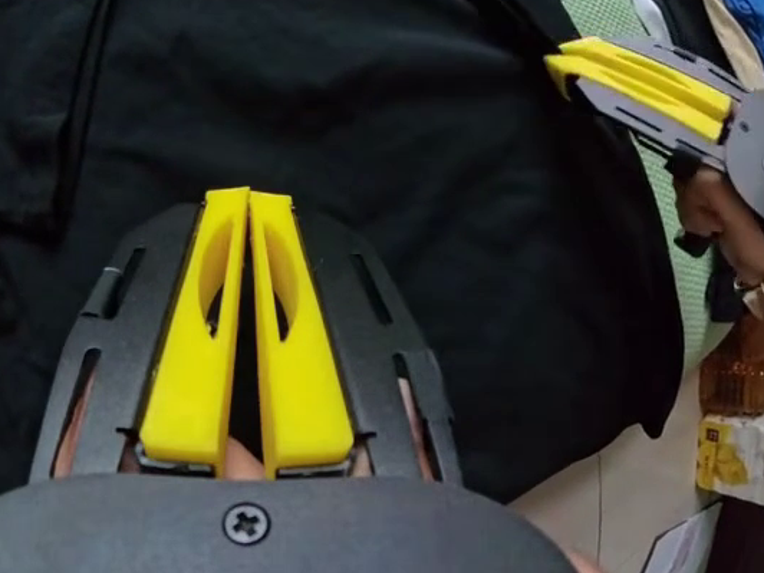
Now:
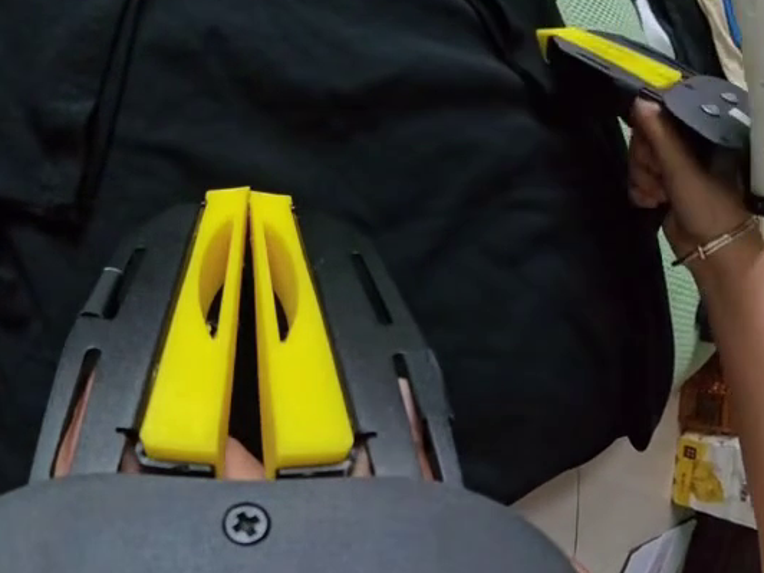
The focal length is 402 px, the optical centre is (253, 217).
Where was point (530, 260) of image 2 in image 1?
[521, 246]
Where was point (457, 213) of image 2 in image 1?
[440, 201]
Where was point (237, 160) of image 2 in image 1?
[211, 161]
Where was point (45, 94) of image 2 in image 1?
[21, 109]
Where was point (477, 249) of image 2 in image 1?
[463, 237]
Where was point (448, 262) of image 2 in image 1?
[432, 251]
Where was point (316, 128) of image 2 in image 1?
[288, 124]
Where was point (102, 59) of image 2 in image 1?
[73, 72]
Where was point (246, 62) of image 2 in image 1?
[214, 64]
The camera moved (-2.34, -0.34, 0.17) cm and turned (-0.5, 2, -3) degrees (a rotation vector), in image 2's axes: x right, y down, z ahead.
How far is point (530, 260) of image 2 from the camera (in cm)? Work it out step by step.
In image 1: (521, 246)
Lens distortion: too large to triangulate
Depth by eye ~ 26.0 cm
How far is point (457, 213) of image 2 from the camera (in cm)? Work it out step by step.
In image 1: (440, 201)
Lens distortion: too large to triangulate
Depth by eye ~ 26.0 cm
